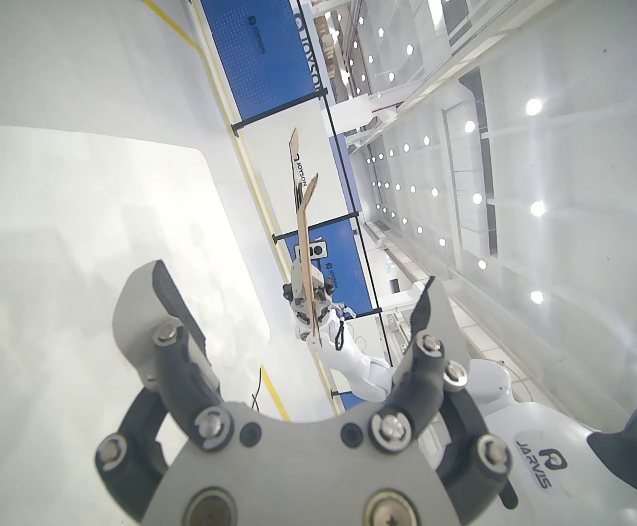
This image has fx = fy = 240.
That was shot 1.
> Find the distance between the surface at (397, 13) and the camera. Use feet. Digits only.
14.7
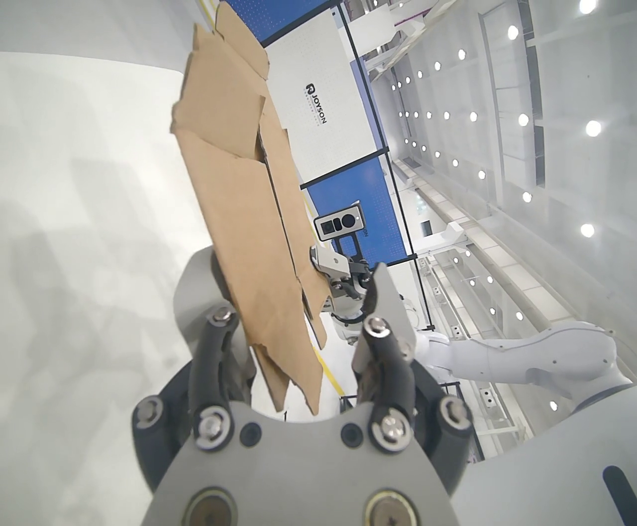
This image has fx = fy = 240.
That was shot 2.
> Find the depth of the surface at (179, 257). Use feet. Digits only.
1.1
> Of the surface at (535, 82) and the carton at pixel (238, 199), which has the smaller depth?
carton at pixel (238, 199)
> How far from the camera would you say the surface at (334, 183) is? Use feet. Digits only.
9.4
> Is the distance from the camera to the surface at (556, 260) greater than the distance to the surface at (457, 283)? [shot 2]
No
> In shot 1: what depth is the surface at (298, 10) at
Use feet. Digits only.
7.8
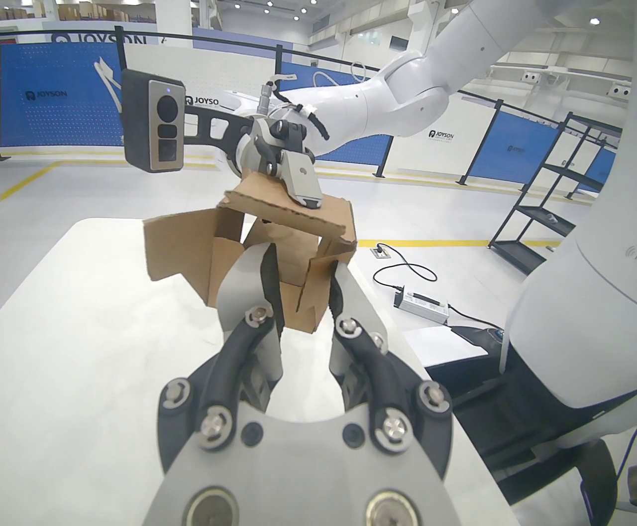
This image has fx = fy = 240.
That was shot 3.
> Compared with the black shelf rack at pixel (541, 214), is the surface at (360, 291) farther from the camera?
No
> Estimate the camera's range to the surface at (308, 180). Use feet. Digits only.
0.5
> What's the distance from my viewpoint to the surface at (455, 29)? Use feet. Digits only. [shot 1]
12.0
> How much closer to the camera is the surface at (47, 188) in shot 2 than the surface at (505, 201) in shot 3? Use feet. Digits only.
9.3
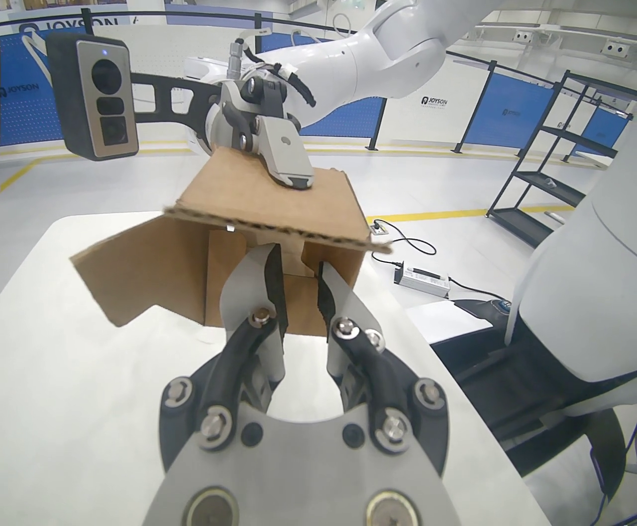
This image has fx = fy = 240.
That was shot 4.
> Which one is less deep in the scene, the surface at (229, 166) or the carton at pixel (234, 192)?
carton at pixel (234, 192)
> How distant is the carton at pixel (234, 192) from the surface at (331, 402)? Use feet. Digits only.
0.8
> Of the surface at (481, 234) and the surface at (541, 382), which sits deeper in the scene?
surface at (481, 234)
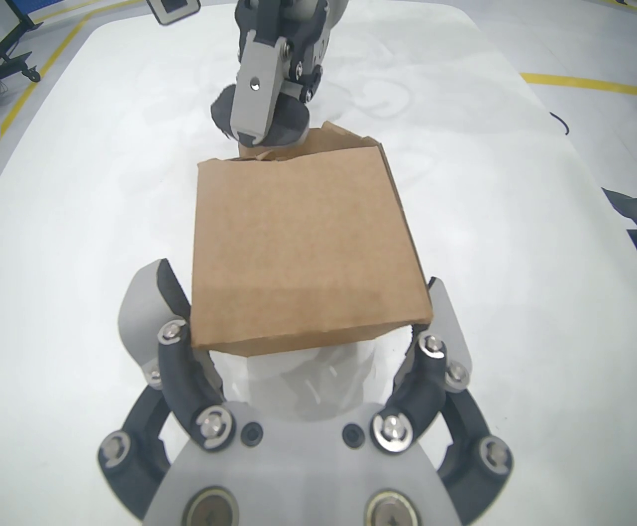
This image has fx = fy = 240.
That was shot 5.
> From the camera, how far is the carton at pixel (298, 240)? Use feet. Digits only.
0.3
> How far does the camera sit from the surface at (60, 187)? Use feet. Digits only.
0.7
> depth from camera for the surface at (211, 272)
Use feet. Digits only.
0.3
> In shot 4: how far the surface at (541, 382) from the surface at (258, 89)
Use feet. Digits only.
2.6
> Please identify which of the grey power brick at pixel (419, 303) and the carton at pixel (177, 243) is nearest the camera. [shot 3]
carton
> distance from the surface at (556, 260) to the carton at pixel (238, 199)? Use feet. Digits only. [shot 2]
18.7
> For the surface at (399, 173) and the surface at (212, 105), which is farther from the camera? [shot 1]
surface at (399, 173)
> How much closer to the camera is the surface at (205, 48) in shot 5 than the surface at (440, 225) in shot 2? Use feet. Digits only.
18.2
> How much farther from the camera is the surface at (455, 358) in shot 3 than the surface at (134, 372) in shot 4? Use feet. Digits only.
1.3
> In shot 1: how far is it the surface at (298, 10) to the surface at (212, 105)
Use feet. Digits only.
4.6
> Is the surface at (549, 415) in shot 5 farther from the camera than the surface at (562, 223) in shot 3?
No
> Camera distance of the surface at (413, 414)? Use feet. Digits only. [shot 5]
0.2
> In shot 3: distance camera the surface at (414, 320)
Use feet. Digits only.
4.1
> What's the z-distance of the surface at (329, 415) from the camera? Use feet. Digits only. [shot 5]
0.4
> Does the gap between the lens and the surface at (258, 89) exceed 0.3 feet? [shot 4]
Yes
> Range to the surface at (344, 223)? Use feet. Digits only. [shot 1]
10.1
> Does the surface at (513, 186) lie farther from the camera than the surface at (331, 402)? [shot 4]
Yes
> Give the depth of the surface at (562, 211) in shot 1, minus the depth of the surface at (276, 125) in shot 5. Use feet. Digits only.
10.4
